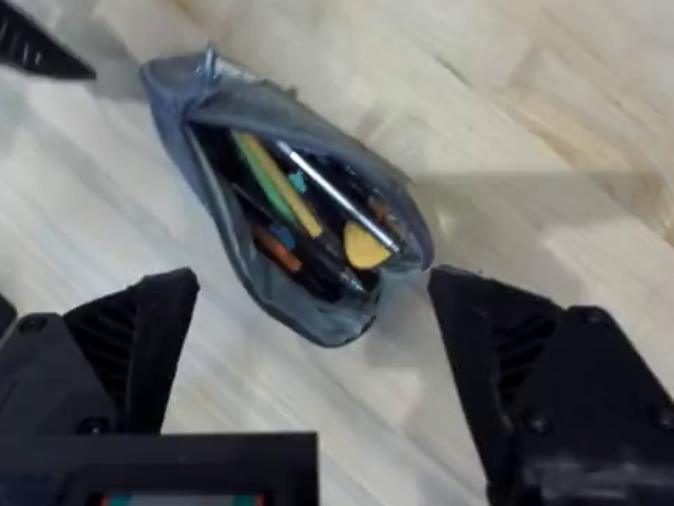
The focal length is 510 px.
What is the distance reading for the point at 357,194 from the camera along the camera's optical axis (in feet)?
1.169

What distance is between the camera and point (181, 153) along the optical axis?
1.058 ft

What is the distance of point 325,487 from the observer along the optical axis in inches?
16.39

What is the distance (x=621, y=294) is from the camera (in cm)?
36.4

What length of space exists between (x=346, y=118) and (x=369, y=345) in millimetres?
171

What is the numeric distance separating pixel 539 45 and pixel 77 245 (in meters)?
0.387

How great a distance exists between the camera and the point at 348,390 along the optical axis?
0.404 m

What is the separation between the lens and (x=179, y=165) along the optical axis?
0.353 m

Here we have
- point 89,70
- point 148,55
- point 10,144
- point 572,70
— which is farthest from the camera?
point 10,144

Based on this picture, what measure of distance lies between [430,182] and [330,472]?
24.2cm

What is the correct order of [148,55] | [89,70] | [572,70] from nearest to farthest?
[89,70]
[572,70]
[148,55]

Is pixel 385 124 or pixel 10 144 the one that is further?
pixel 10 144

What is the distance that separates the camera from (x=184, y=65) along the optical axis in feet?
1.111

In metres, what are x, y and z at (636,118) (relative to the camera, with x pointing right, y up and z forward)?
(0.197, 0.089, 0.347)

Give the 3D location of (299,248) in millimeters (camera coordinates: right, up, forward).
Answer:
(-26, 3, 354)

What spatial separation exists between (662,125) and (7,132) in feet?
1.634

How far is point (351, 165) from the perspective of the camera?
0.283 metres

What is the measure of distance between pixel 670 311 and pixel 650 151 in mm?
109

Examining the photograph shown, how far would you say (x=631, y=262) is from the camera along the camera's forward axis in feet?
1.181

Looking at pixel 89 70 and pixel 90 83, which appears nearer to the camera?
pixel 89 70

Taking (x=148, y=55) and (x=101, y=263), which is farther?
(x=101, y=263)

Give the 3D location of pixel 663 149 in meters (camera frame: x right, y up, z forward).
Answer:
(0.214, 0.068, 0.348)

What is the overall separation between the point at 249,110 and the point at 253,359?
0.205 meters
